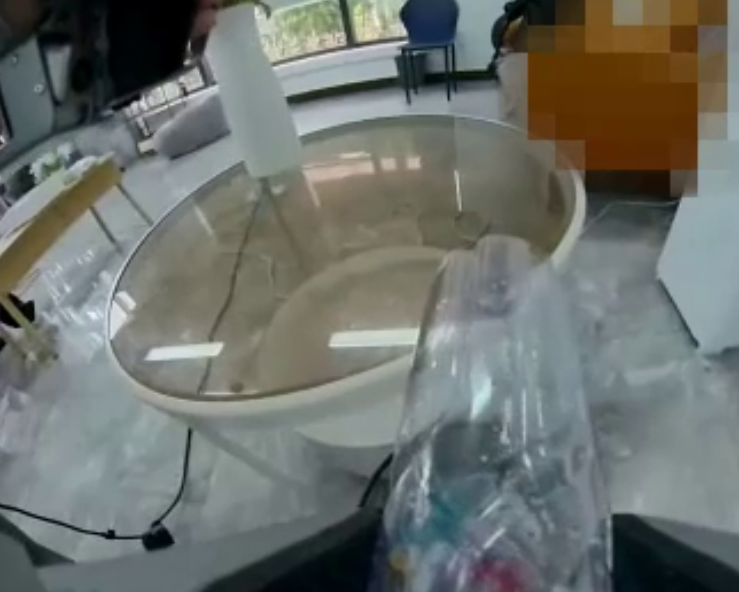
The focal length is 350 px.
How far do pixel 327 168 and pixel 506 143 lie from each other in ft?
1.05

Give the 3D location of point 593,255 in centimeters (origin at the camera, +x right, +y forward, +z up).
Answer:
(66.9, 90.9, 14.3)

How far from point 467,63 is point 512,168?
336.8 cm

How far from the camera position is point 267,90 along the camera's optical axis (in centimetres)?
48.4

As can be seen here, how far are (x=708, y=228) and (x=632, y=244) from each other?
416 mm

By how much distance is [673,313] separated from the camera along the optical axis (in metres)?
0.67

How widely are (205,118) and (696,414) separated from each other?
398.5 centimetres

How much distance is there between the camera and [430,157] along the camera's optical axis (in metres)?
0.60

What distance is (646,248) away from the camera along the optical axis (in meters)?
0.87

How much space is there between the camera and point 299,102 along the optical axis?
12.350 ft

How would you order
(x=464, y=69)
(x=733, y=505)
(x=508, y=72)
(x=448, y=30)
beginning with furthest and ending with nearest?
(x=464, y=69), (x=448, y=30), (x=508, y=72), (x=733, y=505)

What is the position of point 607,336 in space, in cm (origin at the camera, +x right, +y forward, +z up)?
(56.4, 69.4, -8.9)

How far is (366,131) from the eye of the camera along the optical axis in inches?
25.98

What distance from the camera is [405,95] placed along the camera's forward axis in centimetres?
299.1

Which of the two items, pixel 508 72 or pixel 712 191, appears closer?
pixel 712 191

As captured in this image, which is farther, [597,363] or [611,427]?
[597,363]

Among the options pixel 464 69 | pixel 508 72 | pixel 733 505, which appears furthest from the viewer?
pixel 464 69

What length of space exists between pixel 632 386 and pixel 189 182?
9.506ft

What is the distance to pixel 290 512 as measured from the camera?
640 millimetres

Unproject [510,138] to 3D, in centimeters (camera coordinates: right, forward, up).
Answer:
(21.1, 51.0, 26.2)

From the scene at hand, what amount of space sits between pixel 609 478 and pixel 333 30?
14.095ft

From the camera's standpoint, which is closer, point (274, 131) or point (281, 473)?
point (274, 131)

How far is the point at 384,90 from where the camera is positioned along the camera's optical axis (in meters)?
3.31
